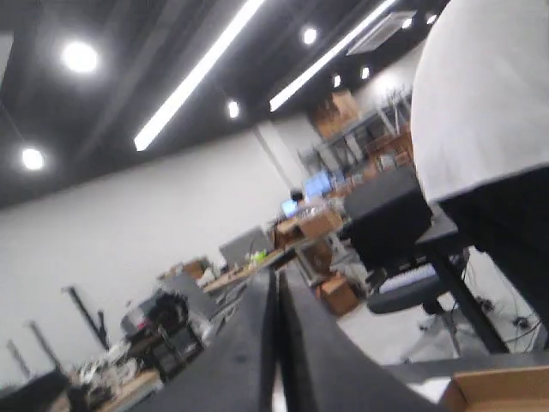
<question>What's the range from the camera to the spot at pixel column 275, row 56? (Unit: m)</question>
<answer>4.681</answer>
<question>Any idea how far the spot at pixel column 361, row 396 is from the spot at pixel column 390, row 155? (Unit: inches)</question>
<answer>228.5</answer>
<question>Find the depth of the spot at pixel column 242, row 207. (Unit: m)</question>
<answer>5.357</answer>
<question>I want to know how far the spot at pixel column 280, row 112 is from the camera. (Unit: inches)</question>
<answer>252.5</answer>
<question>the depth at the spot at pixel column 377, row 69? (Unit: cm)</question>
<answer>608.0</answer>
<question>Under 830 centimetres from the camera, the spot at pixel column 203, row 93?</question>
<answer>yes</answer>
